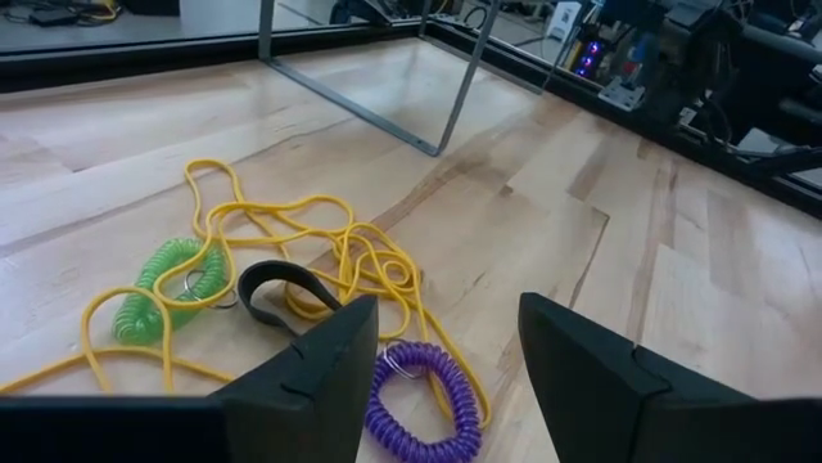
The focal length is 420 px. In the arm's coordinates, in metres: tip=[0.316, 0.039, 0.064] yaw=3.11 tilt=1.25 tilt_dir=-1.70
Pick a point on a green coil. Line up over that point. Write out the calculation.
Green coil: pixel (138, 320)
Spot straight below the gripper: (387, 431)
Offset right in the picture ≈ -0.101 m
Offset up in the picture ≈ 0.031 m
Picture right, in the arm's axes = (cos(yaw), sin(yaw)) = (cos(3.11), sin(3.11)) = (-1.000, 0.032)
Picture up, in the arm's axes = (-sin(yaw), cos(yaw)) = (-0.032, -1.000)
Move = offset right · picture right + offset up · picture up = -0.101 · (-1.000, 0.032) + 0.031 · (-0.032, -1.000) = (0.100, -0.034) m
Goal = tip + move = (0.316, 0.039) + (0.100, -0.034) = (0.416, 0.005) m
Distance to move = √(0.100² + (-0.034)²) = 0.106 m
Lined up already (within 0.02 m)? 0.106 ≥ 0.02, so no
